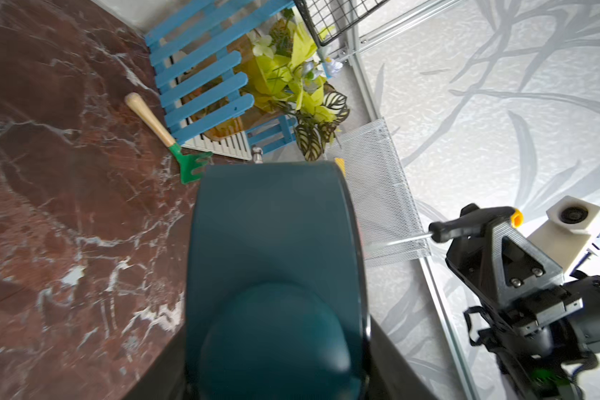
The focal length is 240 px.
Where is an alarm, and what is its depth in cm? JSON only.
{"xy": [271, 253], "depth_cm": 7.1}
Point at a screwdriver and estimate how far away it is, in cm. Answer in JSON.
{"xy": [472, 224], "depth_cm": 24.3}
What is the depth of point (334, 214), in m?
0.075
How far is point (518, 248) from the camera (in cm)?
23.9
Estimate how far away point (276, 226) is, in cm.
7.4
